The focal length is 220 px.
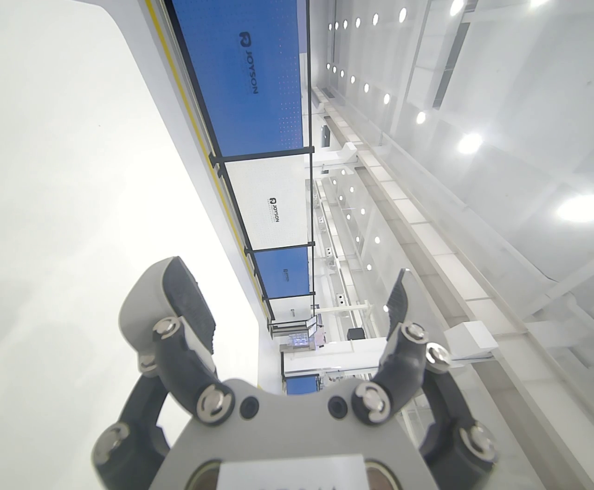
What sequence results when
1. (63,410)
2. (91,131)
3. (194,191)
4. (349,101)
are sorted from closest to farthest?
1. (63,410)
2. (91,131)
3. (194,191)
4. (349,101)

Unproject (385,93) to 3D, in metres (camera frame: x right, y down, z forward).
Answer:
(2.319, -3.959, 5.038)

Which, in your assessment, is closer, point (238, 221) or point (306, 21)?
point (306, 21)

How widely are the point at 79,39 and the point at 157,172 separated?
0.523 feet

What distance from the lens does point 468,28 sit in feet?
9.81

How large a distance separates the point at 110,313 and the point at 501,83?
4.70 m

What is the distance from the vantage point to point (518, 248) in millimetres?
2964

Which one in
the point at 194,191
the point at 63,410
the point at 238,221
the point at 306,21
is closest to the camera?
the point at 63,410

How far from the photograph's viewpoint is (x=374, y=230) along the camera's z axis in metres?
5.40

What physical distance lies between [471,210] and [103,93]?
4.72 metres

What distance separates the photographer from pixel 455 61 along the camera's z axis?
346.2cm

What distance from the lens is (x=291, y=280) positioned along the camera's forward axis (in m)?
3.24

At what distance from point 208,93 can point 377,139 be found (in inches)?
199.09

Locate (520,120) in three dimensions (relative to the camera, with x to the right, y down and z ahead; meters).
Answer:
(3.045, -1.805, 2.614)

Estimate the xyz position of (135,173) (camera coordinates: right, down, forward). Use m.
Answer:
(-0.204, -0.111, 0.277)

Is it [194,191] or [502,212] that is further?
[502,212]

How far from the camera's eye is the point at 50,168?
17.1 centimetres

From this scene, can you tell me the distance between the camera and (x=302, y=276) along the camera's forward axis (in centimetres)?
317.7

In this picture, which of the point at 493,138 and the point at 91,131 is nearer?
the point at 91,131

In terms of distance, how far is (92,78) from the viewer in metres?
0.21

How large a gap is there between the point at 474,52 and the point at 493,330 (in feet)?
13.49

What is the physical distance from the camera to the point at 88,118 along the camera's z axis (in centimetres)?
21.0

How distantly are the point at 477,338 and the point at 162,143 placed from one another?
375.0cm
